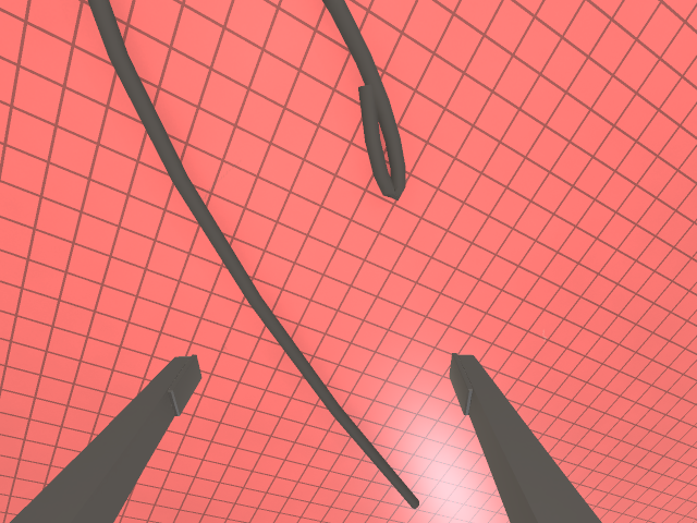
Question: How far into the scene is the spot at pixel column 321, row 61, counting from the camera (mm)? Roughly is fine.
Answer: ~136 millimetres

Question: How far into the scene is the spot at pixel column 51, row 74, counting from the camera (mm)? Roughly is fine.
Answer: ~128 millimetres

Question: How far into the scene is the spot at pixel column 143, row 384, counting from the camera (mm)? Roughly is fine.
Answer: ~181 millimetres

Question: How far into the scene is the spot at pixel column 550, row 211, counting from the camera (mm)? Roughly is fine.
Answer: ~171 millimetres

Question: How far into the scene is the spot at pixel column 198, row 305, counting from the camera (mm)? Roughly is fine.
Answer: ~168 millimetres

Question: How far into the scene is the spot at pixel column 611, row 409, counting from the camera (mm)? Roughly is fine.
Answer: ~228 millimetres

